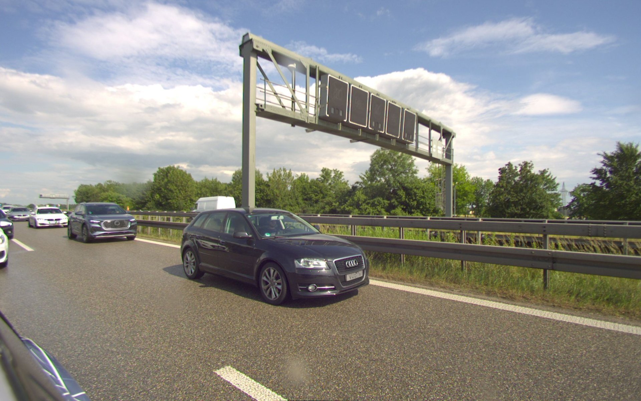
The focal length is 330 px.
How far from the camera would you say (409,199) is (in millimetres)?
36429

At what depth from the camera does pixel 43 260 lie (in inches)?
362

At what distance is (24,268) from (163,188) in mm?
76953

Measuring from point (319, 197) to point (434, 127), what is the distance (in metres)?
24.1

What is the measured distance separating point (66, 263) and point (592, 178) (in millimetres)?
40572

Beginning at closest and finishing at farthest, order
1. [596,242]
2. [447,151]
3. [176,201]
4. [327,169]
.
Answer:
[596,242] → [447,151] → [327,169] → [176,201]

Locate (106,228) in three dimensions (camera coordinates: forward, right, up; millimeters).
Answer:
(13605, -8550, -1159)

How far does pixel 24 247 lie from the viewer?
12.2m

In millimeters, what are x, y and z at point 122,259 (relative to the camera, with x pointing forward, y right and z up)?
(9208, -5341, -1619)

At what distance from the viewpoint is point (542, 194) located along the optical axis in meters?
37.4

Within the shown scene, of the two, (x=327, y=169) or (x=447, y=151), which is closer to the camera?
(x=447, y=151)

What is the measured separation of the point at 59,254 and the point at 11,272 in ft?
10.6

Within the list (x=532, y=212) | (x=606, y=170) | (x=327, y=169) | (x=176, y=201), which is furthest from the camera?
(x=176, y=201)

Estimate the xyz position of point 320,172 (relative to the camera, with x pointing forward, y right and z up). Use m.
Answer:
(61.06, 0.93, 4.80)

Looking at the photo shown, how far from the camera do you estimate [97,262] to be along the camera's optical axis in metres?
8.84

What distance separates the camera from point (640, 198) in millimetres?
28706

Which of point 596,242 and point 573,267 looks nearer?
point 573,267

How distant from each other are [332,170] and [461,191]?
24278mm

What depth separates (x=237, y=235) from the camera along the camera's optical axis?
18.6 feet

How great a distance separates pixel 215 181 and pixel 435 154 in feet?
164

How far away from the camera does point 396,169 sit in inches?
1465

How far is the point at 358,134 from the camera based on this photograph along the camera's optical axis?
17.8m

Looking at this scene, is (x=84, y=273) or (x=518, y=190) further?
(x=518, y=190)
